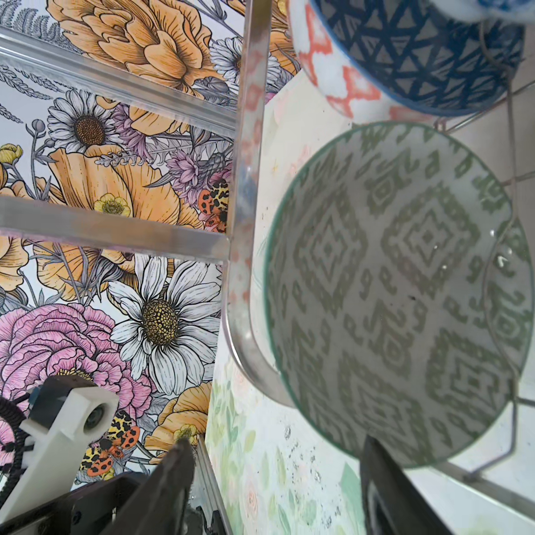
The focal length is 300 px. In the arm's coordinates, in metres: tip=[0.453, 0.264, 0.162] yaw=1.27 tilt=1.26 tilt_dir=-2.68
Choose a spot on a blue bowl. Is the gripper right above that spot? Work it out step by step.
Blue bowl: at (424, 56)
Going straight down, the gripper lands at: (394, 440)
Error right in the picture ~ 0.020 m
Error up in the picture ~ 0.183 m
Picture right, in the arm's axes = (cos(yaw), sin(yaw)) = (cos(1.27), sin(1.27)) = (0.296, 0.955)
Picture up, in the arm's axes = (-sin(yaw), cos(yaw)) = (-0.955, 0.296)
Move = error right * picture right + error up * picture up = 0.020 * (0.296, 0.955) + 0.183 * (-0.955, 0.296) = (-0.169, 0.073) m
New position = tip + move = (0.453, 0.264) + (-0.169, 0.073) = (0.284, 0.337) m
Length of the move = sqrt((-0.169)**2 + 0.073**2) = 0.184 m
Lined up (within 0.02 m)? 0.184 >= 0.02, so no
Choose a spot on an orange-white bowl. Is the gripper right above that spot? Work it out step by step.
Orange-white bowl: at (333, 79)
Going straight down, the gripper lands at: (394, 440)
Error right in the picture ~ 0.022 m (measured in the arm's xy plane; from this camera angle, the point appears left of the landing spot)
Error up in the picture ~ 0.130 m
Picture right, in the arm's axes = (cos(yaw), sin(yaw)) = (cos(1.27), sin(1.27)) = (0.296, 0.955)
Picture up, in the arm's axes = (-sin(yaw), cos(yaw)) = (-0.955, 0.296)
Move = error right * picture right + error up * picture up = 0.022 * (0.296, 0.955) + 0.130 * (-0.955, 0.296) = (-0.118, 0.059) m
New position = tip + move = (0.453, 0.264) + (-0.118, 0.059) = (0.335, 0.323) m
Length of the move = sqrt((-0.118)**2 + 0.059**2) = 0.132 m
Lined up (within 0.02 m)? 0.132 >= 0.02, so no
